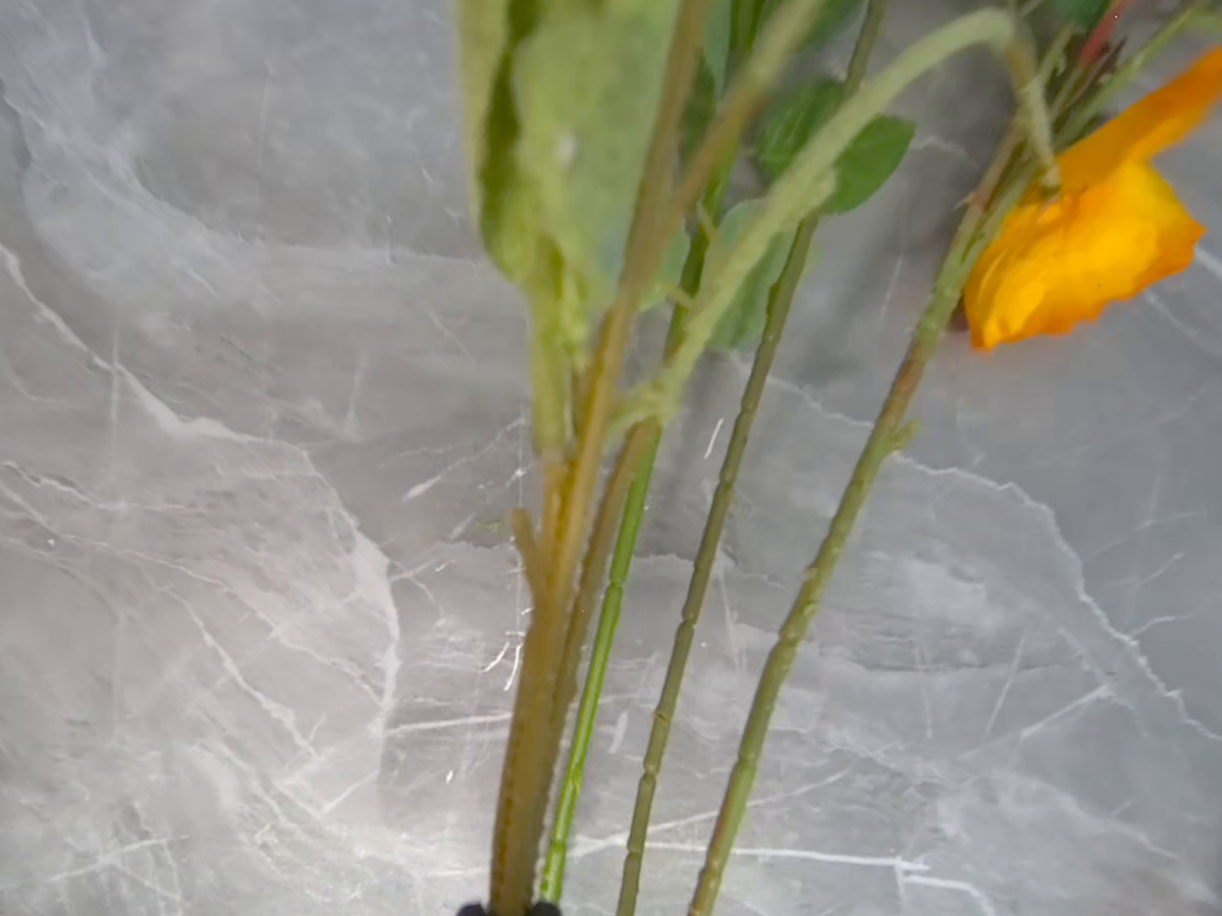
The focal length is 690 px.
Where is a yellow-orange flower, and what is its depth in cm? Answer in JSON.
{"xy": [1085, 246], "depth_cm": 17.5}
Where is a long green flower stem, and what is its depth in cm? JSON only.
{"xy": [889, 432], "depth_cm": 20.0}
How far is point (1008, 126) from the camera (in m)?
0.204
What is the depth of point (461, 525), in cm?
19.6
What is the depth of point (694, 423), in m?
0.199
